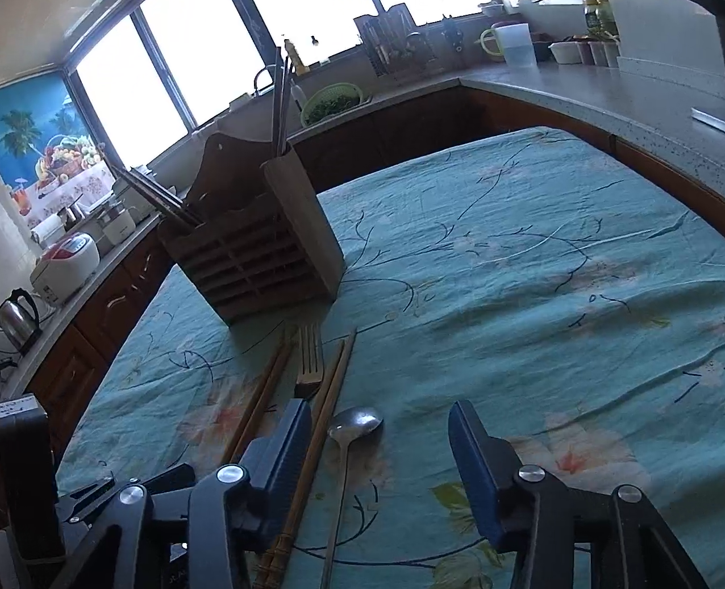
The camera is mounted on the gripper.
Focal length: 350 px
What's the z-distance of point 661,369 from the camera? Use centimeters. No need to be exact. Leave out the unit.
13

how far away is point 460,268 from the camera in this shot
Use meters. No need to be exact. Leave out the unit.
0.27

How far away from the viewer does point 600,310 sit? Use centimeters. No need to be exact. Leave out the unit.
18

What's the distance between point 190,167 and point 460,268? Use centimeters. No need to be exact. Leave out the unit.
207

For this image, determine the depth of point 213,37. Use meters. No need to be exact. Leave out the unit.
1.56

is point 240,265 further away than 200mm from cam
Yes

